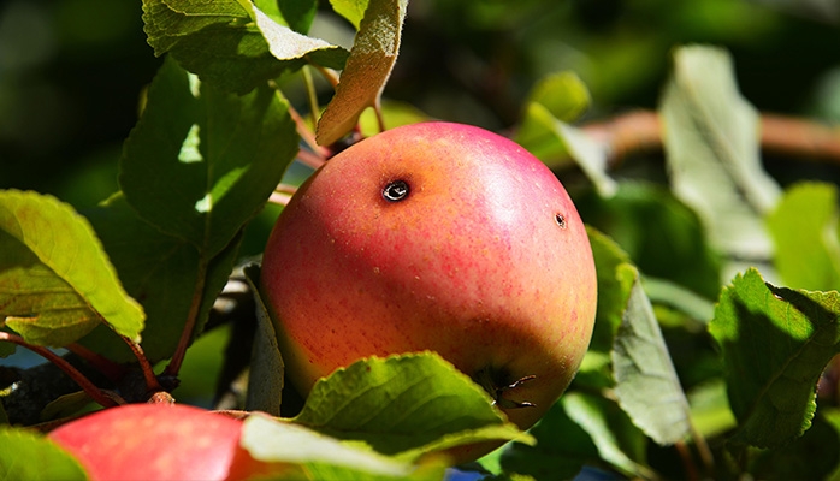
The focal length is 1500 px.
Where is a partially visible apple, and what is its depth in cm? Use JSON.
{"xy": [435, 265], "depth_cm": 30.7}
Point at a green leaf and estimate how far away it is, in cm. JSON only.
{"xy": [404, 405], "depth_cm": 29.6}
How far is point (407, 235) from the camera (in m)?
0.310
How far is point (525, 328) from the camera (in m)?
0.311
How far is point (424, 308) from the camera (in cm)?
30.7
